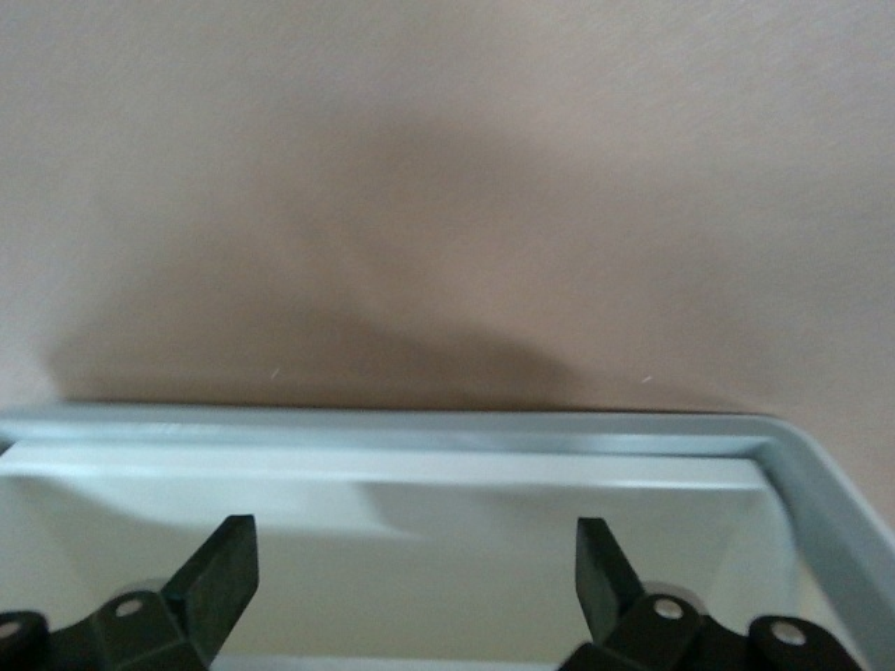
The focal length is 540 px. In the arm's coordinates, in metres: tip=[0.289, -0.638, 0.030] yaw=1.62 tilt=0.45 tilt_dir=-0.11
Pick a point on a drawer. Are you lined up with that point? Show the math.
Drawer: at (421, 448)
Spot straight below the gripper: (423, 505)
Error right in the picture ~ 0.000 m
Error up in the picture ~ 0.019 m
Picture right, in the arm's axes = (cos(yaw), sin(yaw)) = (cos(1.62), sin(1.62)) = (-0.049, 0.999)
Picture up, in the arm's axes = (-sin(yaw), cos(yaw)) = (-0.999, -0.049)
Move = error right * picture right + error up * picture up = 0.000 * (-0.049, 0.999) + 0.019 * (-0.999, -0.049) = (-0.019, -0.001) m
Goal = tip + move = (0.289, -0.638) + (-0.019, -0.001) = (0.270, -0.639) m
Distance to move = sqrt((-0.019)**2 + (-0.001)**2) = 0.019 m
Lined up (within 0.02 m)? 0.019 < 0.02, so yes
